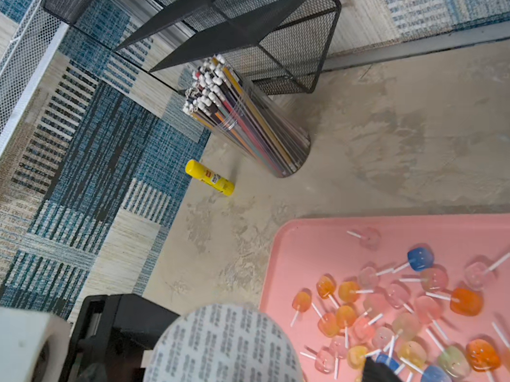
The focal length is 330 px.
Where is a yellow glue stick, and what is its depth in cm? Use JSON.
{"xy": [198, 171], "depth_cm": 56.2}
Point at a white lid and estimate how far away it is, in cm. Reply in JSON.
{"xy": [224, 374], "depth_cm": 9.8}
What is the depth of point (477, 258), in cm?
29.4
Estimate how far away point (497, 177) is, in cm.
31.0
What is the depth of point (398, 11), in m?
0.43
